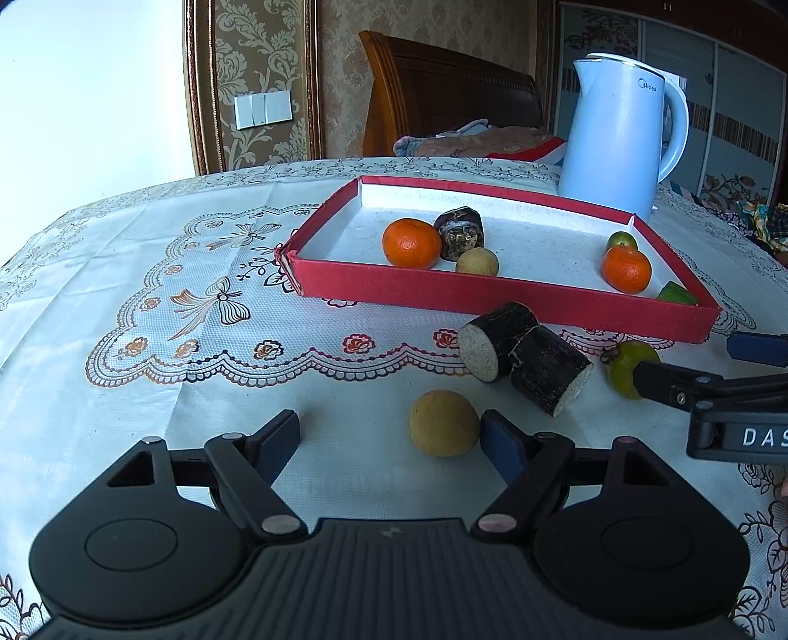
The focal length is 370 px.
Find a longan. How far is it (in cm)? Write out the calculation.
Location: (443, 422)
Edge pixels: (438, 389), (449, 457)
Size in the image = √((449 - 438)² + (457 - 389)²) = 69 px
Physical size ≈ 2.9 cm
Depth = focal length · physical size / size in the image = 370 · 2.9 / 69 = 15.6 cm
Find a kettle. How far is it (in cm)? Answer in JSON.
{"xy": [620, 132], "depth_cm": 36.1}
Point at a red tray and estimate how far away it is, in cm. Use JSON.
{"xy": [492, 295], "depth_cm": 21.8}
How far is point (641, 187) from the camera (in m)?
0.392
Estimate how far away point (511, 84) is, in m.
1.809
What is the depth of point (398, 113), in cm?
109.8
